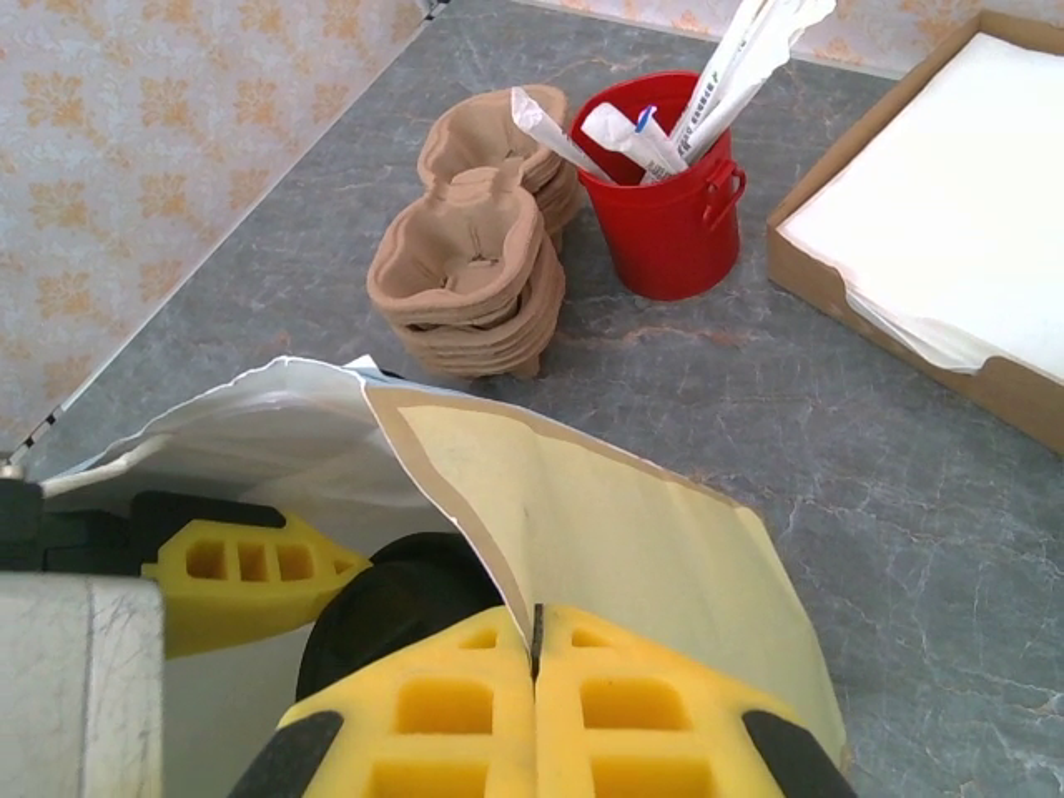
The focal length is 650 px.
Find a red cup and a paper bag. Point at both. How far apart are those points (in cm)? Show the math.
Red cup: pixel (670, 231), depth ≈ 39.4 cm
Paper bag: pixel (474, 486), depth ≈ 10.0 cm
Difference across the image ≈ 14.4 cm
Depth difference = 39.4 - 10.0 = 29.4 cm
Distance = √(difference across the image² + depth difference²) = √(14.4² + 29.4²) = 32.7 cm
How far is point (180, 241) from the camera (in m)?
0.721
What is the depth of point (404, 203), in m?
0.602
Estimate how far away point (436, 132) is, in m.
0.475
